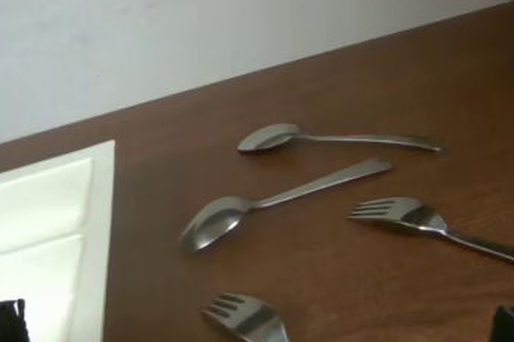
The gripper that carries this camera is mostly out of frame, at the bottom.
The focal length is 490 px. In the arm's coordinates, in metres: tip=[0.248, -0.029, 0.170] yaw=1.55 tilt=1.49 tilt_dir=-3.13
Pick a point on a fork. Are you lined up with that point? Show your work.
Fork: pixel (398, 212)
Going straight down, the gripper lands: below the picture
Offset right in the picture ≈ 0.059 m
Offset up in the picture ≈ 0.221 m
Picture right, in the arm's axes = (cos(yaw), sin(yaw)) = (cos(1.55), sin(1.55)) = (0.021, 1.000)
Picture up, in the arm's axes = (-sin(yaw), cos(yaw)) = (-1.000, 0.021)
Move = offset right × picture right + offset up × picture up = 0.059 × (0.021, 1.000) + 0.221 × (-1.000, 0.021) = (-0.220, 0.064) m
Goal = tip + move = (0.248, -0.029) + (-0.220, 0.064) = (0.028, 0.035) m
Distance to move = √((-0.220)² + 0.064²) = 0.229 m
Lined up (within 0.02 m)? 0.229 ≥ 0.02, so no
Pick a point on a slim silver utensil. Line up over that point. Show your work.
Slim silver utensil: pixel (218, 217)
Going straight down, the gripper lands: below the picture
Offset right in the picture ≈ -0.077 m
Offset up in the picture ≈ 0.253 m
Picture right, in the arm's axes = (cos(yaw), sin(yaw)) = (cos(1.55), sin(1.55)) = (0.021, 1.000)
Picture up, in the arm's axes = (-sin(yaw), cos(yaw)) = (-1.000, 0.021)
Move = offset right × picture right + offset up × picture up = -0.077 × (0.021, 1.000) + 0.253 × (-1.000, 0.021) = (-0.255, -0.072) m
Goal = tip + move = (0.248, -0.029) + (-0.255, -0.072) = (-0.007, -0.101) m
Distance to move = √((-0.255)² + (-0.072)²) = 0.265 m
Lined up already (within 0.02 m)? 0.265 ≥ 0.02, so no
